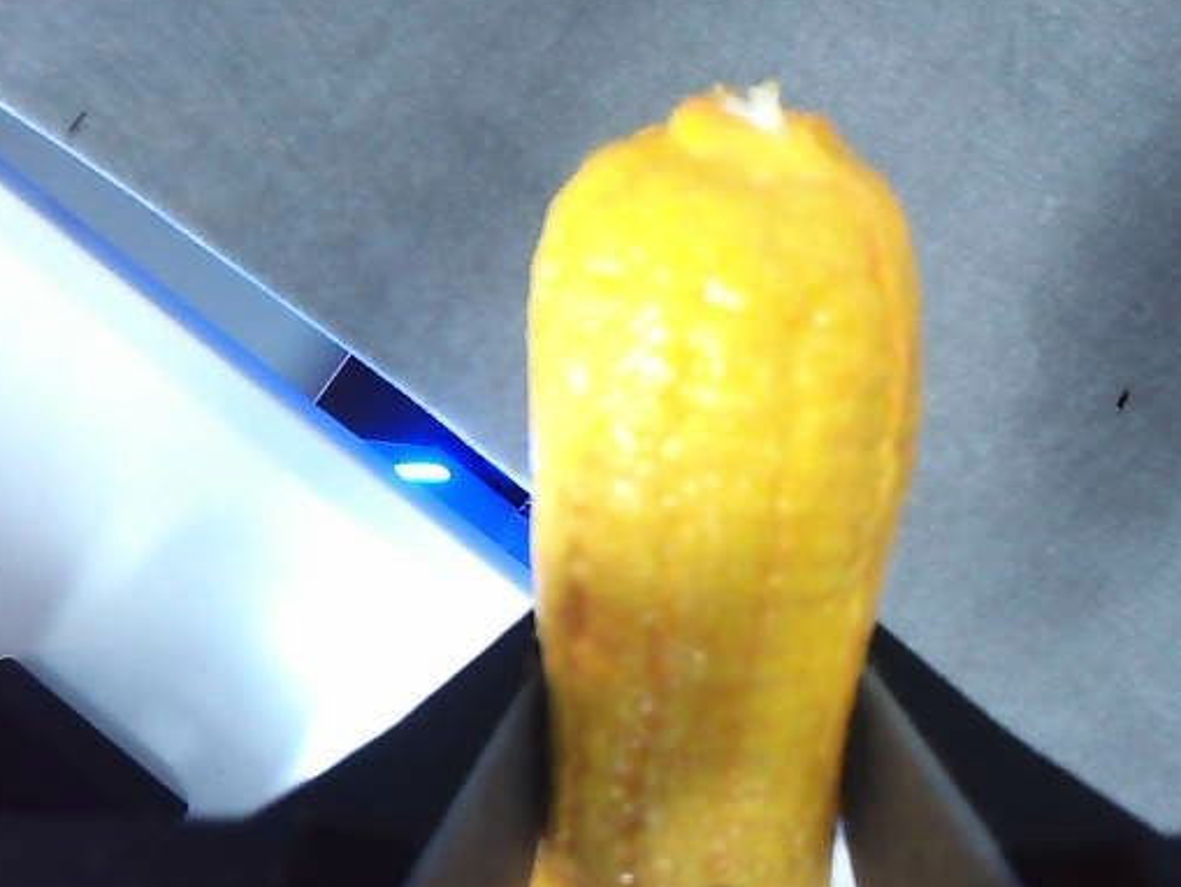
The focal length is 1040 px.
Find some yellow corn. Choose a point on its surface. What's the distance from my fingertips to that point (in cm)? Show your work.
Where the fingertips would meet: pixel (706, 630), depth ≈ 13.4 cm
Yellow corn: pixel (720, 549), depth ≈ 9.5 cm
Forward = object depth - fingertip depth = 9.5 - 13.4 = -3.9 cm
Right of the fingertips ≈ 0.1 cm
Down from the fingertips ≈ -1.5 cm
Total distance = √(forward² + right² + down²) = √((-3.9)² + 0.1² + (-1.5)²) = 4.2 cm
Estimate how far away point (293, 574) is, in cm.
35.1
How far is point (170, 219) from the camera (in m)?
0.349
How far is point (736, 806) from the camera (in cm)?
10.2
